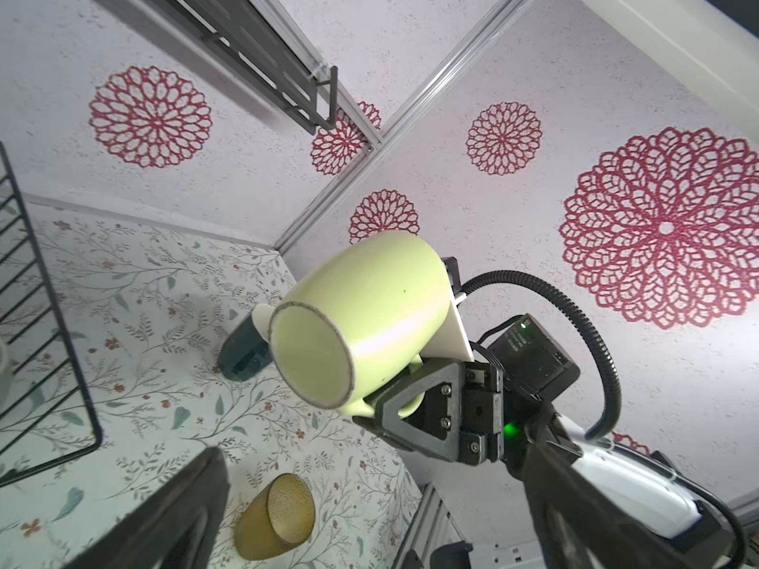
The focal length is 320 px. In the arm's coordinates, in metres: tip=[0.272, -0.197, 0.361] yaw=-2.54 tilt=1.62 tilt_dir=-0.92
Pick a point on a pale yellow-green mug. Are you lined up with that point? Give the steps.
Pale yellow-green mug: pixel (361, 320)
Spot straight below the gripper: below the picture
Error right in the picture ~ -0.009 m
Error up in the picture ~ 0.073 m
Picture right, in the arm's axes = (cos(yaw), sin(yaw)) = (cos(-2.54), sin(-2.54)) = (-0.824, -0.566)
Picture up, in the arm's axes = (-sin(yaw), cos(yaw)) = (0.566, -0.824)
Move = error right * picture right + error up * picture up = -0.009 * (-0.824, -0.566) + 0.073 * (0.566, -0.824) = (0.049, -0.055) m
Goal = tip + move = (0.272, -0.197) + (0.049, -0.055) = (0.321, -0.252) m
Length of the move = sqrt(0.049**2 + (-0.055)**2) = 0.074 m
Lined up (within 0.02 m)? 0.074 >= 0.02, so no
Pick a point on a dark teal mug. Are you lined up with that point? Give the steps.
Dark teal mug: pixel (242, 354)
Spot straight below the gripper: below the picture
Error right in the picture ~ 0.008 m
Error up in the picture ~ 0.344 m
Picture right, in the arm's axes = (cos(yaw), sin(yaw)) = (cos(-2.54), sin(-2.54)) = (-0.824, -0.566)
Picture up, in the arm's axes = (-sin(yaw), cos(yaw)) = (0.566, -0.824)
Move = error right * picture right + error up * picture up = 0.008 * (-0.824, -0.566) + 0.344 * (0.566, -0.824) = (0.188, -0.288) m
Goal = tip + move = (0.272, -0.197) + (0.188, -0.288) = (0.460, -0.485) m
Length of the move = sqrt(0.188**2 + (-0.288)**2) = 0.344 m
Lined up (within 0.02 m)? 0.344 >= 0.02, so no
